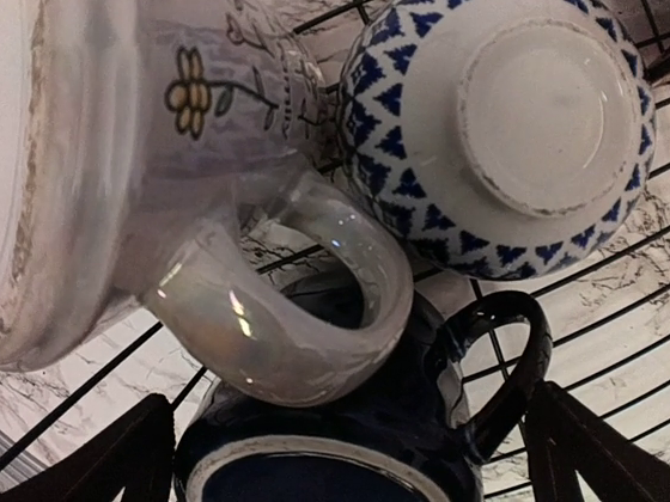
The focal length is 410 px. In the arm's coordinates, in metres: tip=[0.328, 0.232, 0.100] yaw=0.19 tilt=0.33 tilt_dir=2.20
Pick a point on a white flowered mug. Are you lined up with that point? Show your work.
White flowered mug: at (125, 132)
Spot straight below the gripper: (347, 421)
Error right in the image ≈ -0.015 m
Error up in the image ≈ 0.068 m
Image right, in the arm's axes = (cos(yaw), sin(yaw)) = (cos(0.19), sin(0.19)) = (0.982, 0.189)
Image up, in the arm's axes = (-sin(yaw), cos(yaw)) = (-0.189, 0.982)
Move = error right · image right + error up · image up = -0.015 · (0.982, 0.189) + 0.068 · (-0.189, 0.982) = (-0.028, 0.064) m
New position = tip + move = (0.328, 0.232) + (-0.028, 0.064) = (0.300, 0.296) m
Length of the move = √((-0.028)² + 0.064²) = 0.070 m
Lined up (within 0.02 m)? 0.070 ≥ 0.02, so no
